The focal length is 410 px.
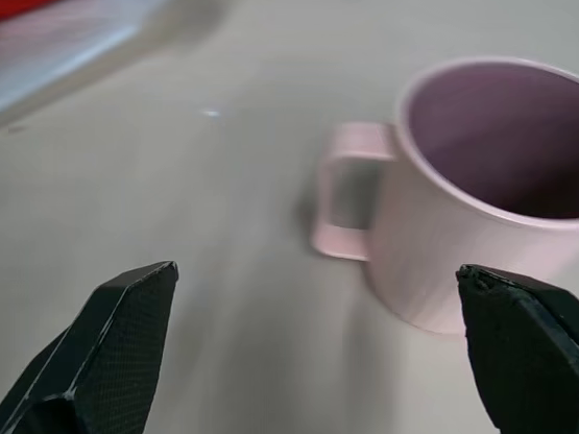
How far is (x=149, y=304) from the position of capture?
83 millimetres

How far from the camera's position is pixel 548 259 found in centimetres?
13.3

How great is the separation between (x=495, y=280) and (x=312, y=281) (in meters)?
0.112

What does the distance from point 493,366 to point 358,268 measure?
0.373 feet

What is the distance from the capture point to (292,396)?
16.2cm

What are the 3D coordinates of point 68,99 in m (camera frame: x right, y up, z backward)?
(-0.145, 0.077, -0.262)

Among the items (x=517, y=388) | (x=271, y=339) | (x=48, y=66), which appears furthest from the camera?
(x=48, y=66)

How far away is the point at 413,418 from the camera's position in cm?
15.9

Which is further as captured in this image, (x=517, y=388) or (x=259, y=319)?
(x=259, y=319)

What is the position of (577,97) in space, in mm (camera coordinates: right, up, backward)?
(107, 44, -158)

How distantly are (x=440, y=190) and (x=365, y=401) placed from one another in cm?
9.0

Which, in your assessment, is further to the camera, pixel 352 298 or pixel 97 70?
pixel 97 70

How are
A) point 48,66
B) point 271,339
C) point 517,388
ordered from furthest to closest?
1. point 48,66
2. point 271,339
3. point 517,388

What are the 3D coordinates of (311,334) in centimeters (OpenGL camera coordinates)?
(0.9, -5.1, -17.8)

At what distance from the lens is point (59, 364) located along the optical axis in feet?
0.194

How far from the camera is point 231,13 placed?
32.6 centimetres

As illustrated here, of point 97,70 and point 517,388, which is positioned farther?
point 97,70

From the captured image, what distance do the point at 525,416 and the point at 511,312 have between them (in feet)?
0.059

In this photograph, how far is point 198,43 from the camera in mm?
301

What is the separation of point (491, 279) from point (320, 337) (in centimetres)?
10.2

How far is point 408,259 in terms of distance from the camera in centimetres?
16.0

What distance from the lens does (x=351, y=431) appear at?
6.13 inches
